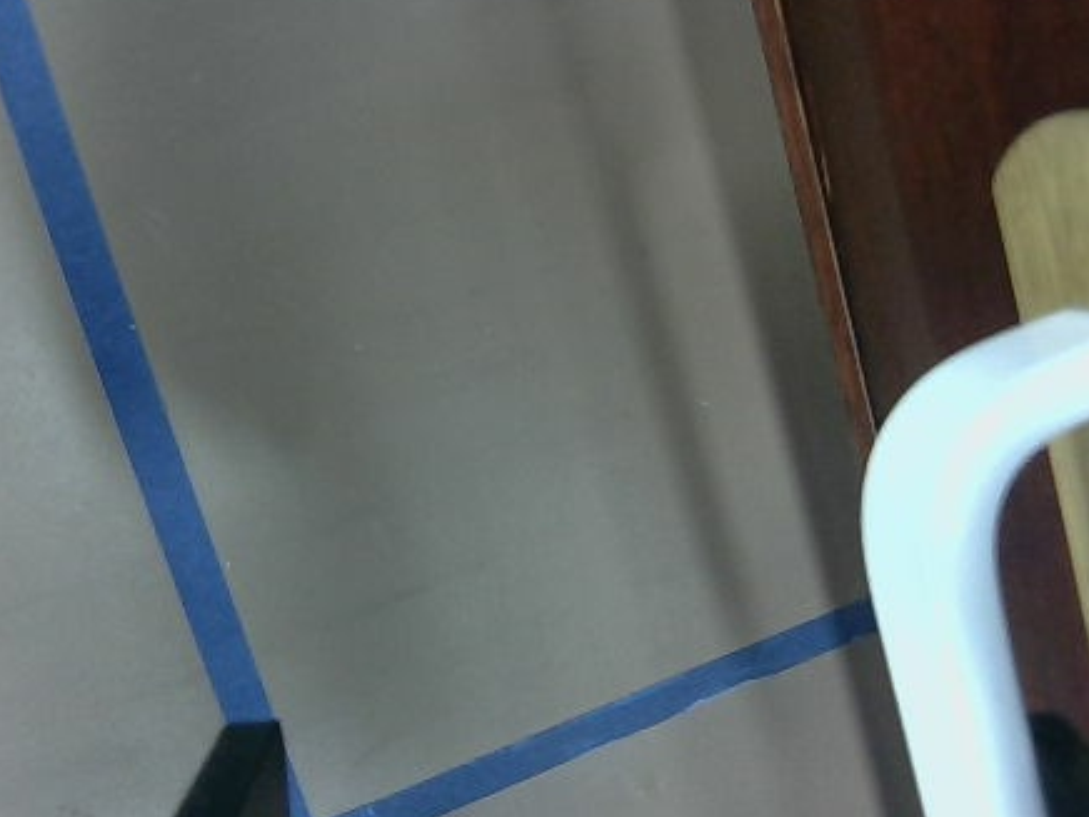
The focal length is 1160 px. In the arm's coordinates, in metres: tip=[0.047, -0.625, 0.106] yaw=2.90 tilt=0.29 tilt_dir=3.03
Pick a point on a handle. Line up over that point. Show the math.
Handle: pixel (960, 598)
Spot straight below the gripper: (462, 544)
Gap right in the image ≈ 0.026 m
Gap up in the image ≈ 0.027 m (measured parallel to the ground, though from here the point appears below the landing spot)
Image right, in the arm's axes = (cos(yaw), sin(yaw)) = (cos(2.90), sin(2.90)) = (-0.971, 0.239)
Image up, in the arm's axes = (-sin(yaw), cos(yaw)) = (-0.239, -0.971)
Move = gap right · image right + gap up · image up = 0.026 · (-0.971, 0.239) + 0.027 · (-0.239, -0.971) = (-0.032, -0.020) m
New position = tip + move = (0.047, -0.625) + (-0.032, -0.020) = (0.015, -0.645) m
Length of the move = √((-0.032)² + (-0.020)²) = 0.038 m
Lined up to begin with (within 0.02 m)? 0.038 ≥ 0.02, so no
